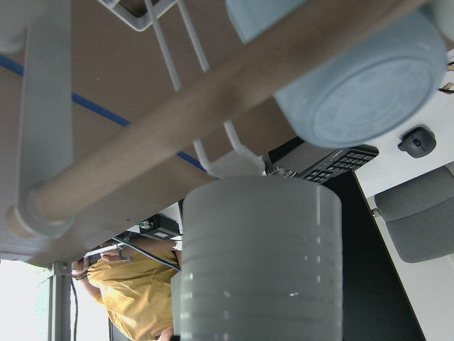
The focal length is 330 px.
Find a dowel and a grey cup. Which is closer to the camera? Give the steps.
Dowel: at (212, 106), depth ~ 7.8 cm
Grey cup: at (255, 263), depth ~ 10.4 cm
Comparison: 7.8 < 10.4
Closer to the camera: dowel
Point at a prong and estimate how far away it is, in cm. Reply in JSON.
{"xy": [234, 160], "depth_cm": 13.9}
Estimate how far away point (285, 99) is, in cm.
12.2
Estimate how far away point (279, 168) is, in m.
0.596
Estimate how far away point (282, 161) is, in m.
0.566
